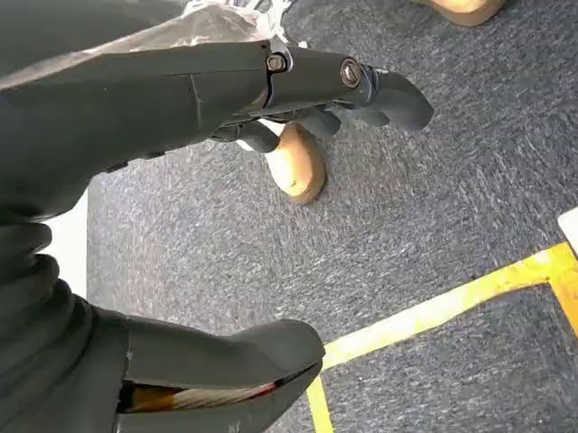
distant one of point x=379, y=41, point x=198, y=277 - Point x=198, y=277.
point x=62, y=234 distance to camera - 1500 mm.
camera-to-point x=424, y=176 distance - 638 mm.
